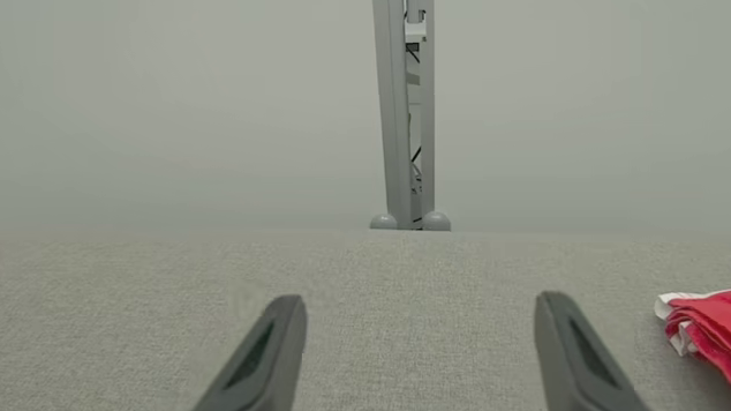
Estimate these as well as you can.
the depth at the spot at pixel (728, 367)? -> 24.9 cm
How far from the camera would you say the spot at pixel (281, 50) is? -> 73.2 cm
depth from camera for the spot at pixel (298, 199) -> 81.6 cm
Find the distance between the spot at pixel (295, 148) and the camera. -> 78.3 cm
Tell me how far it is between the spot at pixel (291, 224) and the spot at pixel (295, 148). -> 11.7 cm
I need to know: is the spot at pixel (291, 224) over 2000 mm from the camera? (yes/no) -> no
